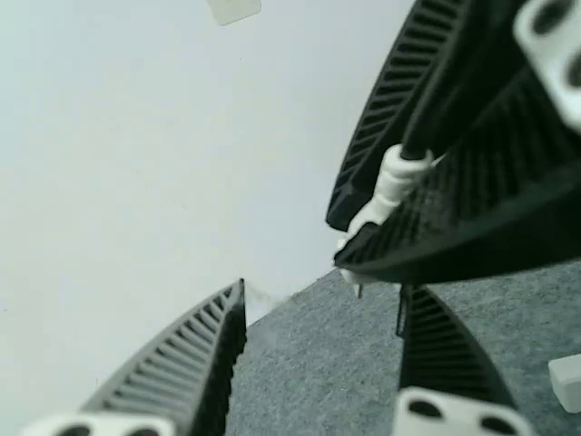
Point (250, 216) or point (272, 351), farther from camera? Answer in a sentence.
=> Comparing how far point (250, 216) and point (272, 351) are from the camera, the farther is point (250, 216).
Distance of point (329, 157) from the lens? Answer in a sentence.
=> The estimated depth of point (329, 157) from the camera is 50.4 cm.
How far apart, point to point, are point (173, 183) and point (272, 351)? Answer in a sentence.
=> The estimated distance from point (272, 351) to point (173, 183) is 21.7 cm.
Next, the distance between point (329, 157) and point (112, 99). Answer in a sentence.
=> From point (329, 157) to point (112, 99) it is 25.5 cm.
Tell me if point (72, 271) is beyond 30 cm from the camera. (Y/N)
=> Y.
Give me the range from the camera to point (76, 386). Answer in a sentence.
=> Measured from the camera, point (76, 386) is 50.0 cm away.
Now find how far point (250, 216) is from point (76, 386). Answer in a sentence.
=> The straight-line distance between point (76, 386) and point (250, 216) is 29.5 cm.
